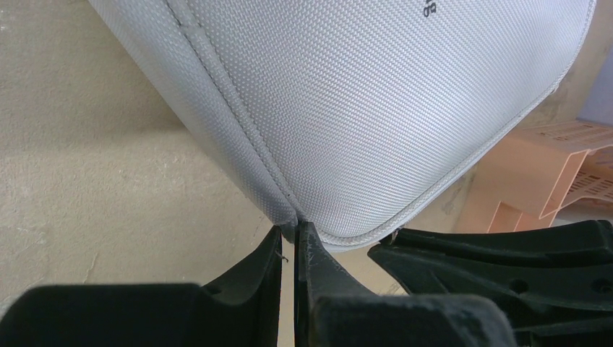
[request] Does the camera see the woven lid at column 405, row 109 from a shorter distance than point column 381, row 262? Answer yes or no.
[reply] Yes.
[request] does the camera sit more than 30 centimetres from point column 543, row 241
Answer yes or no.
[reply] No.
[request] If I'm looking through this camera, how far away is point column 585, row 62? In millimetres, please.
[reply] 488 millimetres.
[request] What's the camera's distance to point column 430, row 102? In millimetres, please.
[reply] 152 millimetres.
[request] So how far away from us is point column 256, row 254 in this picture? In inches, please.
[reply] 4.1 inches.
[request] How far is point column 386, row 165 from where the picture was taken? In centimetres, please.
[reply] 15.4 centimetres.
